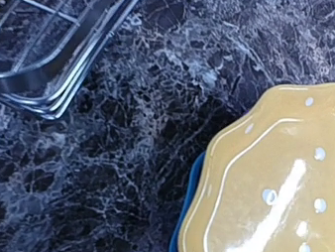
Which object has the greater depth, the point at (x=268, y=51) or the point at (x=260, y=193)? Looks like the point at (x=268, y=51).
Distance from the point at (x=268, y=51) to the point at (x=242, y=141)? Roughly 10.5 cm.
What's the camera's distance to the point at (x=322, y=77)? I'd estimate 25.5 cm.
What's the camera depth reading for the point at (x=242, y=141)? It's roughly 18.1 cm from the lens.
depth of the point at (x=111, y=44) relative to the point at (x=274, y=227), how much more That's about 5.2 cm.
